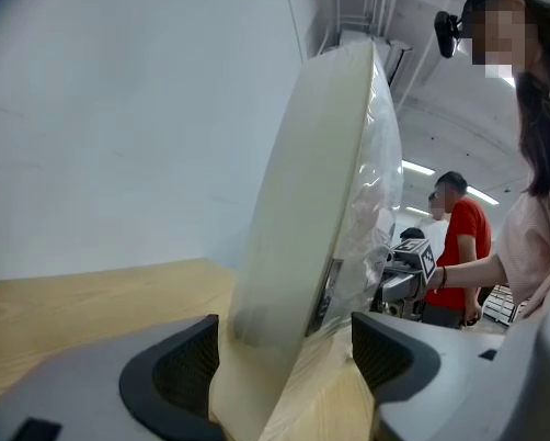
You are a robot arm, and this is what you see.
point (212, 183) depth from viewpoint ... 23.4 in.
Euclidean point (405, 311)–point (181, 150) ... 25.5 in.
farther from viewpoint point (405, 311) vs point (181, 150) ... Point (181, 150).
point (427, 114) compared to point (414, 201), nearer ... Point (427, 114).
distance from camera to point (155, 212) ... 15.7 in.
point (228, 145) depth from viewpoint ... 24.2 in.
